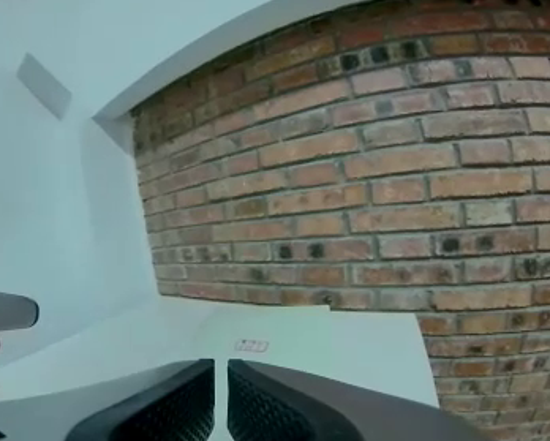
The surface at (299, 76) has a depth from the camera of 20.8 in.
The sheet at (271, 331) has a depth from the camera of 14.8 in.
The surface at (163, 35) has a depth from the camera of 18.3 in.
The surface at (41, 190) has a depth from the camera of 20.7 in.
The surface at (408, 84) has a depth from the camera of 17.8 in.
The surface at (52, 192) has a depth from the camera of 21.9 in.
